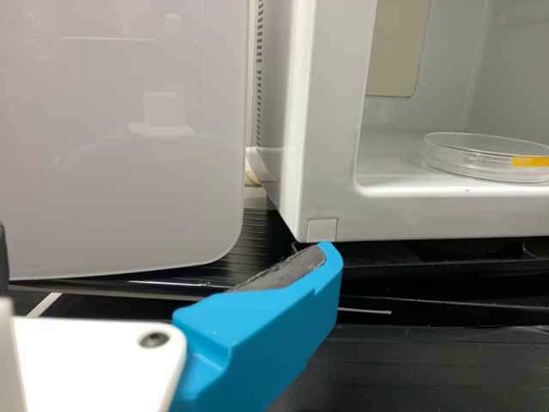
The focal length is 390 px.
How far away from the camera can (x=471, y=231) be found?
0.852 ft

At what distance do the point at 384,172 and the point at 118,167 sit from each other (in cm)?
18.2

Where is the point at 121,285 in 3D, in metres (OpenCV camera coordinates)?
(-0.107, 0.056, 0.274)

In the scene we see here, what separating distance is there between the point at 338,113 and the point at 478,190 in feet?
0.37

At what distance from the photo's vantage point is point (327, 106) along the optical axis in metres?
0.22

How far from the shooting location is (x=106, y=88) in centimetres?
22.9

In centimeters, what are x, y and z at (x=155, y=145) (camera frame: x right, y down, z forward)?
(-7.5, -3.8, 24.4)

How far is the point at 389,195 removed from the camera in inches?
9.57

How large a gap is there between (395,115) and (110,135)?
37.4cm

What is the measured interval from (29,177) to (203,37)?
0.454 feet

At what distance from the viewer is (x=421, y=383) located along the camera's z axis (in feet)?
0.66

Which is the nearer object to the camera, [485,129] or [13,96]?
[13,96]

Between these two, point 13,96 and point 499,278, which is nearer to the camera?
point 13,96

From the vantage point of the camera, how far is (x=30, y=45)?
0.707 ft

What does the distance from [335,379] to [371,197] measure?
4.18 inches

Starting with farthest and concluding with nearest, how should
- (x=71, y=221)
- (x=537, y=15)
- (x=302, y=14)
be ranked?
(x=537, y=15) → (x=71, y=221) → (x=302, y=14)

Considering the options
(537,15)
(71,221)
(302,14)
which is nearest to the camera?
(302,14)

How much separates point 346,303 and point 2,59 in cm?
24.9

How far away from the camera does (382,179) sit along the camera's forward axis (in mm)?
264

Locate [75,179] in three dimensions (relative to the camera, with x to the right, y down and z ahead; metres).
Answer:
(-0.126, -0.017, 0.247)

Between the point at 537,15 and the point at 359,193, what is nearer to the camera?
the point at 359,193

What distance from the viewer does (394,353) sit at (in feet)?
0.72

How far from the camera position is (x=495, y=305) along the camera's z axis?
255 millimetres
